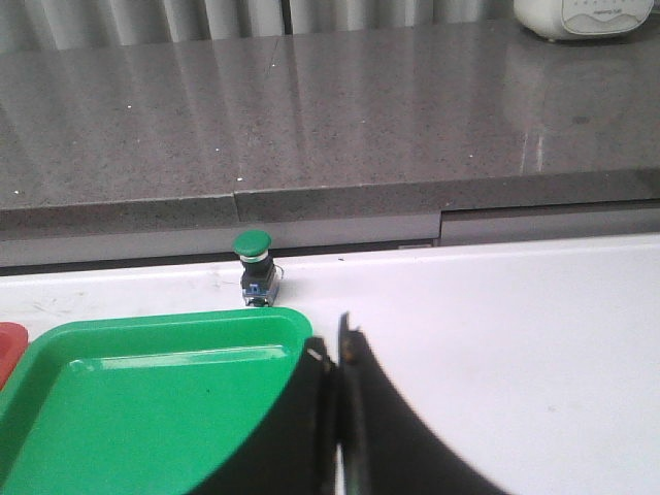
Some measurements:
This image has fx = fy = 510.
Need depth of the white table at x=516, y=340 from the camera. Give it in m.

0.467 metres

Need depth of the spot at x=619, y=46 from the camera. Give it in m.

0.835 metres

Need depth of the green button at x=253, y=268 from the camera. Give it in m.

0.500 metres

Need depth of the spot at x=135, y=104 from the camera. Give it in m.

0.749 metres

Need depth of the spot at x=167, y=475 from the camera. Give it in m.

0.379 metres

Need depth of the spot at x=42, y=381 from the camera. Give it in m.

0.447 metres

